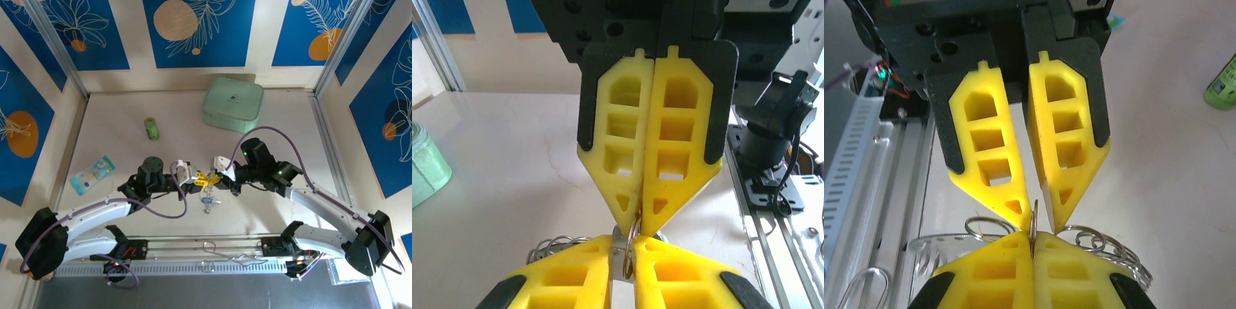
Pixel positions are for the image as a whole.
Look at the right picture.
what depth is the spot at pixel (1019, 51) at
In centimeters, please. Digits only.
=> 11.2
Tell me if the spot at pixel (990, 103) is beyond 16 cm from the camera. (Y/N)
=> N
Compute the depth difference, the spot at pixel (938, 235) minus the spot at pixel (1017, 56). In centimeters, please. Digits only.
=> 17.2
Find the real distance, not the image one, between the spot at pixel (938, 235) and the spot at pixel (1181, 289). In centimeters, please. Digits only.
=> 26.6
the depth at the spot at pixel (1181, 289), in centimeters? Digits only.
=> 25.9
